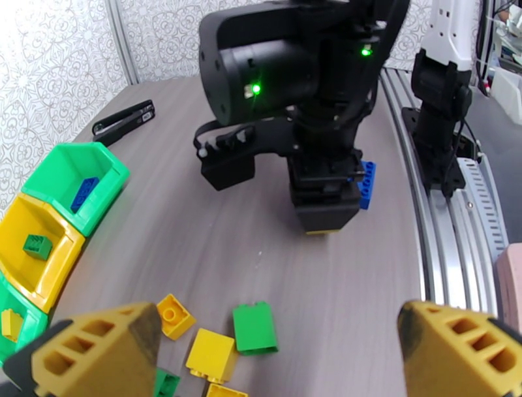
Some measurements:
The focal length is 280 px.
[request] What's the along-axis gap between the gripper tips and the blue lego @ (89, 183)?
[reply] about 0.261 meters
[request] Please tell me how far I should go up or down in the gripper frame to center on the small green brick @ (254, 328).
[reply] down: 0.106 meters
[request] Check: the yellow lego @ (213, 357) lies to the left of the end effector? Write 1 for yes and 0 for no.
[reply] 1
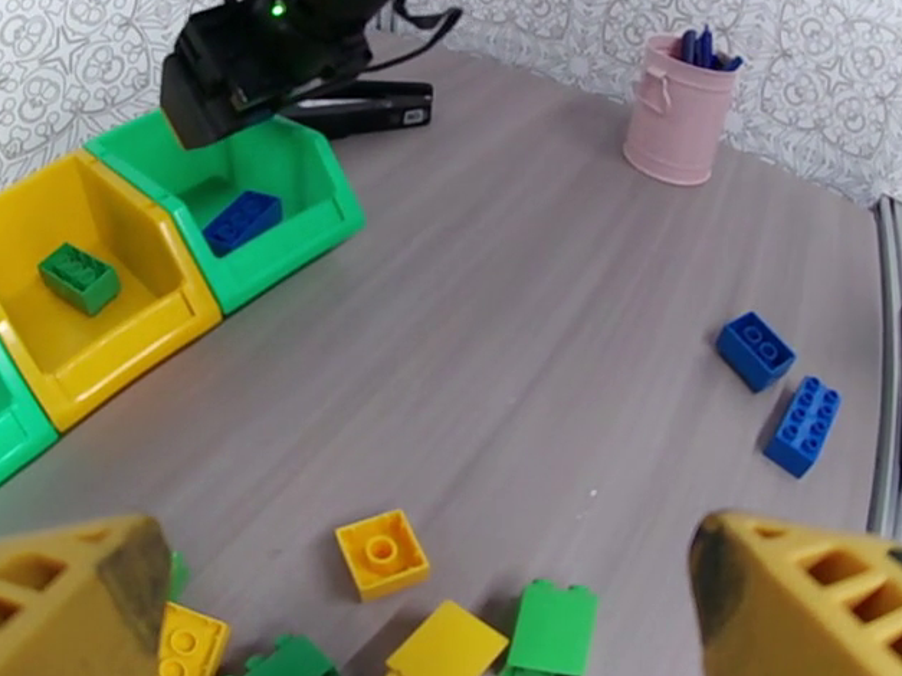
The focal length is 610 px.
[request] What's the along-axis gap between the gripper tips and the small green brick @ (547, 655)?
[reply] about 0.044 meters
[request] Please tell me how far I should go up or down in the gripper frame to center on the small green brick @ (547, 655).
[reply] down: 0.141 meters
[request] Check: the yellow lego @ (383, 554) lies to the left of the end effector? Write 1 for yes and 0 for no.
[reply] 1
